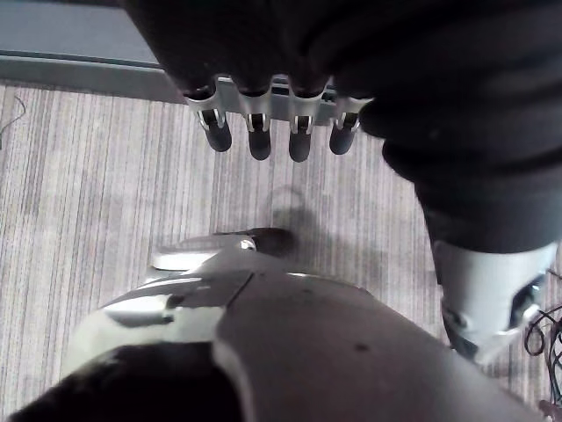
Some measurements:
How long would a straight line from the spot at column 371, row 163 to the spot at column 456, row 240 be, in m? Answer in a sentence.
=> The spot at column 371, row 163 and the spot at column 456, row 240 sit about 0.597 m from each other.
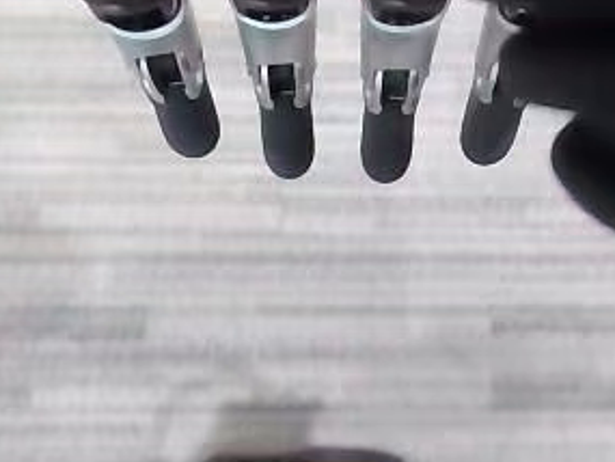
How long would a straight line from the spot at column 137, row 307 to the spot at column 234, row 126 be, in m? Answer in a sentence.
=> The spot at column 137, row 307 and the spot at column 234, row 126 sit about 0.212 m from each other.
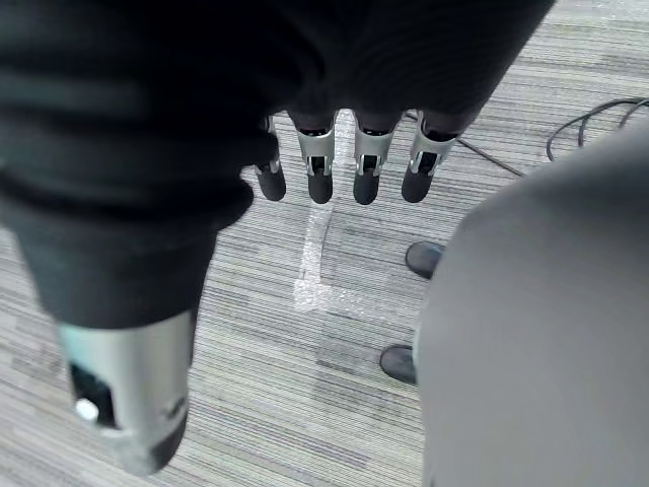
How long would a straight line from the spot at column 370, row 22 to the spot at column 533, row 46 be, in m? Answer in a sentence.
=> The spot at column 370, row 22 and the spot at column 533, row 46 sit about 0.815 m from each other.
